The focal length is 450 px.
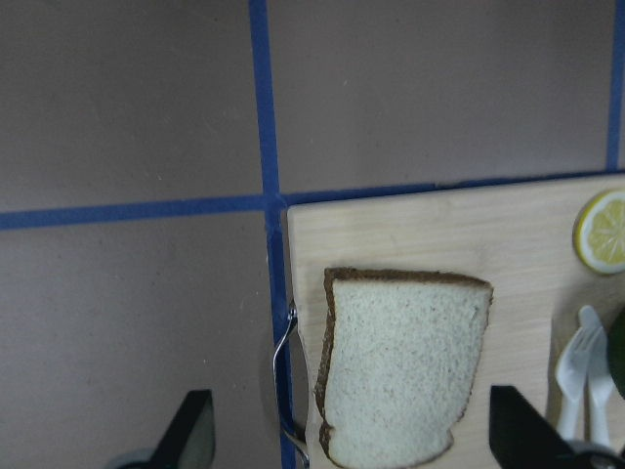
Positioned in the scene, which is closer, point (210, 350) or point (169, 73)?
point (169, 73)

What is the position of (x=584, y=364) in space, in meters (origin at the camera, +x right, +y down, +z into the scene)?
(0.186, 0.093, 0.314)

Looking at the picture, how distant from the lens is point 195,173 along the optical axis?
264mm

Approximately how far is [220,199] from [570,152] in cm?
23.4

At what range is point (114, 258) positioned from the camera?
0.871 feet

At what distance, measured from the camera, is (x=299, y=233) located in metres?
0.268

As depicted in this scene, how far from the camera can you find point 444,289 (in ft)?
0.900

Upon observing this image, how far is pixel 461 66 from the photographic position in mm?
279

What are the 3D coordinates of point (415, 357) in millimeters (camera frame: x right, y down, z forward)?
(62, 80, 286)

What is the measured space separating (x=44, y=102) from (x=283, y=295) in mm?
174

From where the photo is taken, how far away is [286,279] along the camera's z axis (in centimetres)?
28.8

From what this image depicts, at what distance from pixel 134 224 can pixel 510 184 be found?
0.240 metres

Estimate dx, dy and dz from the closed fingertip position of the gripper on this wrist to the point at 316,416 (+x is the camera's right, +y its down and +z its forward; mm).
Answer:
(-12, 60, 134)

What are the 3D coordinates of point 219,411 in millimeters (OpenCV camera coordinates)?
(-65, 119, 298)

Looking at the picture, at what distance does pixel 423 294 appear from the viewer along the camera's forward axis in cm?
27.4

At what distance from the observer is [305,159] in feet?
0.898

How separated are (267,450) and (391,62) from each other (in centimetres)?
26.7

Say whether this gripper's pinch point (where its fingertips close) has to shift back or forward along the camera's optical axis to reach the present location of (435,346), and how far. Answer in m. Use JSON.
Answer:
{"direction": "forward", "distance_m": 0.123}

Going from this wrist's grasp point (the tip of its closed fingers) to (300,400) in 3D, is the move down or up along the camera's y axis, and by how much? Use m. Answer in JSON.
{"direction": "down", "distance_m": 0.054}

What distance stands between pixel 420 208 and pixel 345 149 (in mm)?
59

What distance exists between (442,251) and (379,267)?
4.3cm

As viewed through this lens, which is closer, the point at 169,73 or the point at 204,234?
the point at 169,73

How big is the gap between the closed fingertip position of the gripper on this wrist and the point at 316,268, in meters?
0.121

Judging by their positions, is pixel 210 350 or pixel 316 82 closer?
pixel 316 82

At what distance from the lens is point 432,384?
290 millimetres
